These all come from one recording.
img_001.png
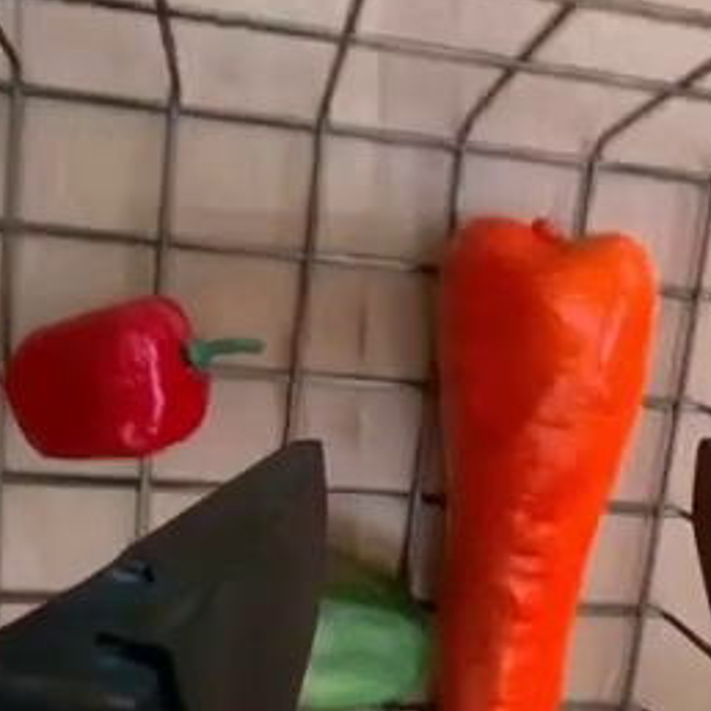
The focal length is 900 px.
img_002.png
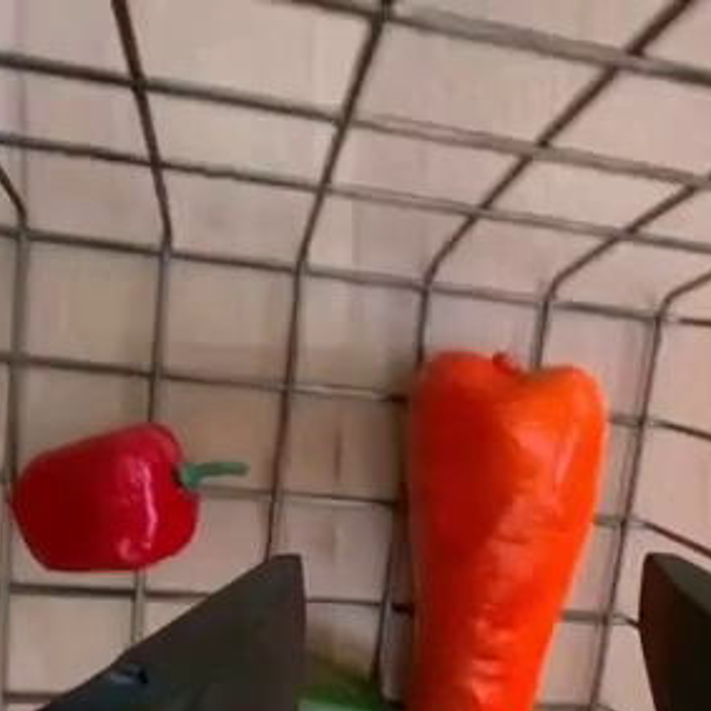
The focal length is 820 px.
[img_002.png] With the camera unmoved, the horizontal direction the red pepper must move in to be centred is right.
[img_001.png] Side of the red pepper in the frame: left.
